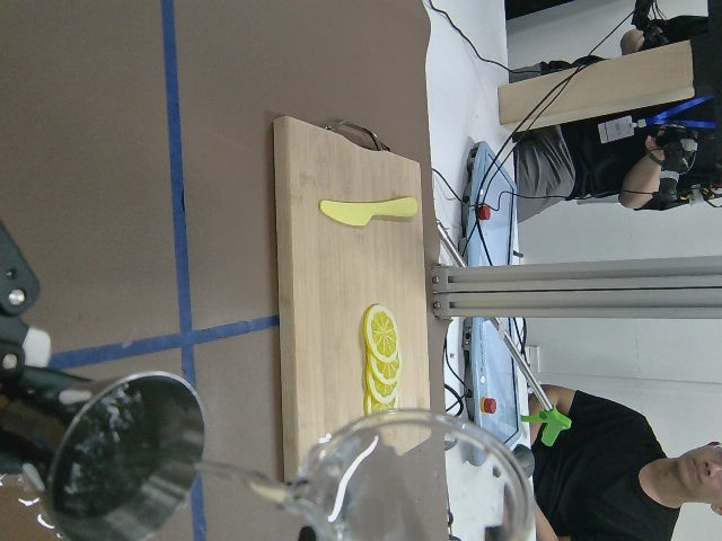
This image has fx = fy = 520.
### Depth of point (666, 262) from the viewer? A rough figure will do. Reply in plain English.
Close to 524 millimetres.

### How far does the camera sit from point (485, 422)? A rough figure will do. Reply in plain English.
The depth is 1007 millimetres.

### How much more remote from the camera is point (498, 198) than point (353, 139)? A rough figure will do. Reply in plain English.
I'd say 570 millimetres.

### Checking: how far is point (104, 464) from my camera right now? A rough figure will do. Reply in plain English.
It's roughly 152 millimetres from the lens.

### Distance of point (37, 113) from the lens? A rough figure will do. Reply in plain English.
I'd estimate 289 millimetres.

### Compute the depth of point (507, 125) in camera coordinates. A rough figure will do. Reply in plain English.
Its depth is about 1262 millimetres.

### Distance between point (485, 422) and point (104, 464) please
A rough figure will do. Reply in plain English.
Approximately 941 millimetres.

